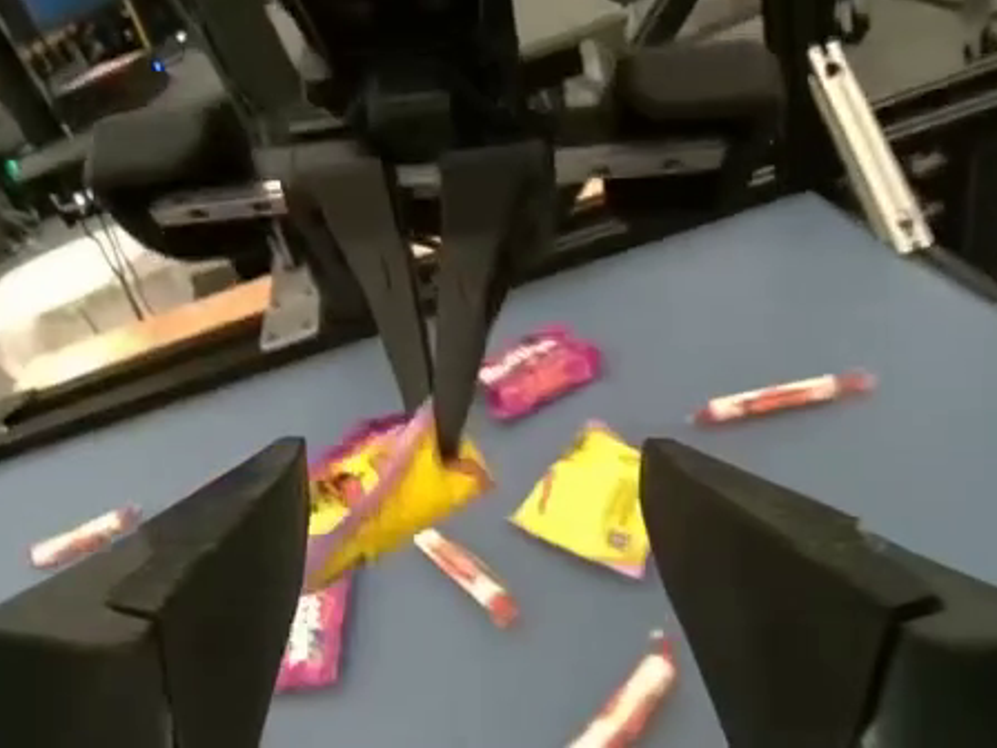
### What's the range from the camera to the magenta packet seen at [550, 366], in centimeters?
46.9 cm

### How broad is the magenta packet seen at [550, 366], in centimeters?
7.7 cm

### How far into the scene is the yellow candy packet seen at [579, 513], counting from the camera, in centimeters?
35.8 cm

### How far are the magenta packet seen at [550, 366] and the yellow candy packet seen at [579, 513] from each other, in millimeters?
132 mm

